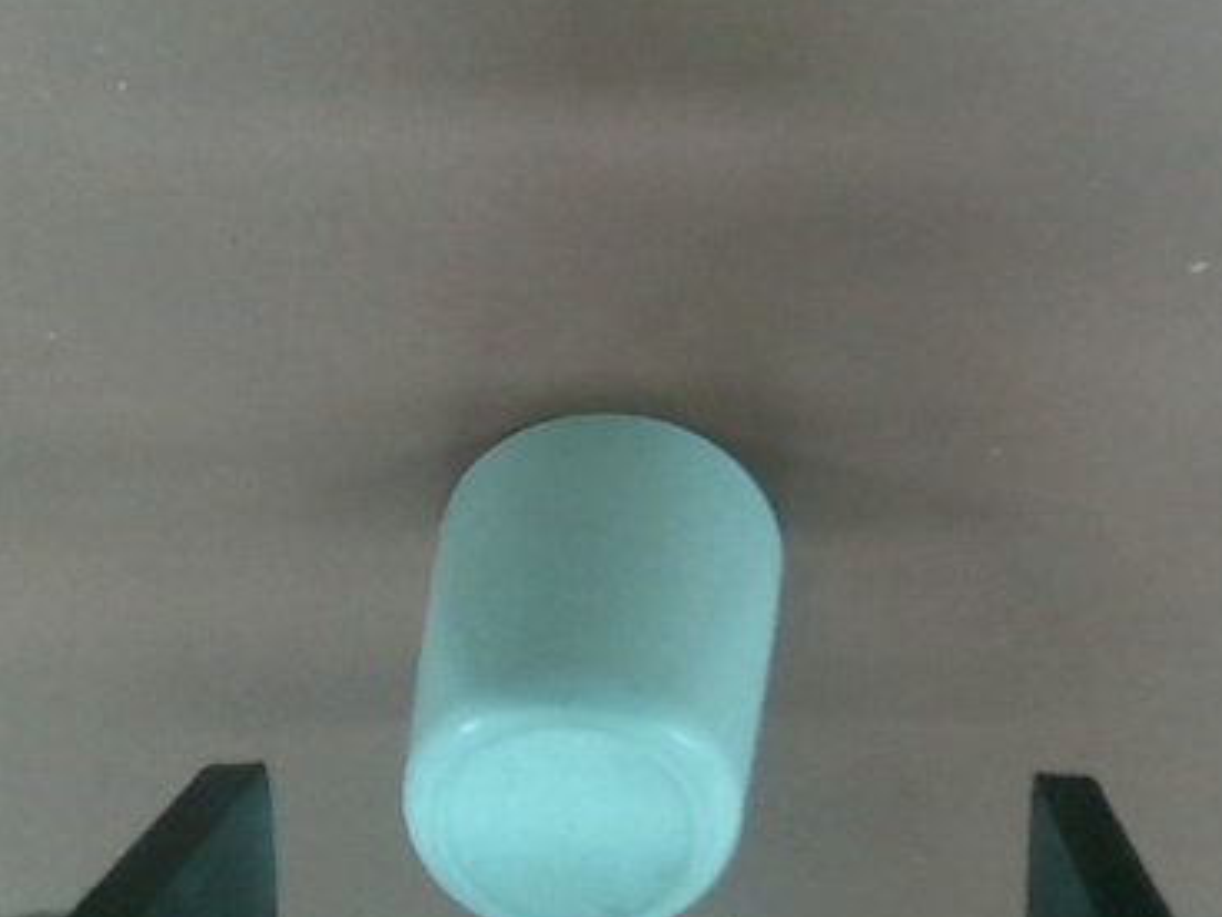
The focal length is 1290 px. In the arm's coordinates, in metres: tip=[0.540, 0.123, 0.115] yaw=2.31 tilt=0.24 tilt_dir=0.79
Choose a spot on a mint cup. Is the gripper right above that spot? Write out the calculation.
Mint cup: at (612, 559)
Spot straight below the gripper: (683, 437)
Error right in the image ≈ -0.012 m
Error up in the image ≈ -0.007 m
Image right, in the arm's axes = (cos(yaw), sin(yaw)) = (cos(2.31), sin(2.31)) = (-0.674, 0.739)
Image up, in the arm's axes = (-sin(yaw), cos(yaw)) = (-0.739, -0.674)
Move = error right * image right + error up * image up = -0.012 * (-0.674, 0.739) + (-0.007) * (-0.739, -0.674) = (0.013, -0.004) m
Goal = tip + move = (0.540, 0.123) + (0.013, -0.004) = (0.553, 0.119) m
Distance to move = sqrt(0.013^2 + (-0.004)^2) = 0.014 m
Lined up (within 0.02 m)? 0.014 < 0.02, so yes
